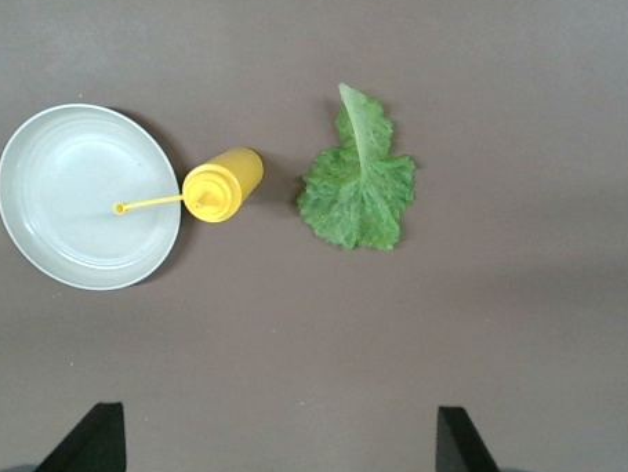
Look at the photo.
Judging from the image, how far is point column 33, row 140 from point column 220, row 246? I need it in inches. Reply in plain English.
Just about 8.7in.

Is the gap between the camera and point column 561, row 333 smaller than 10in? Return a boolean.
false

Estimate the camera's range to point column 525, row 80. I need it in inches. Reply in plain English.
20.3in.

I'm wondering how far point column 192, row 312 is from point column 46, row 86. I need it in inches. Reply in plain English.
That's roughly 11.3in.

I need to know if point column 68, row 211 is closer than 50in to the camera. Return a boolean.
true

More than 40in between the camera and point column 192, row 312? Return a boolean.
false

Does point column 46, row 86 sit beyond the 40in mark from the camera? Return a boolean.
false

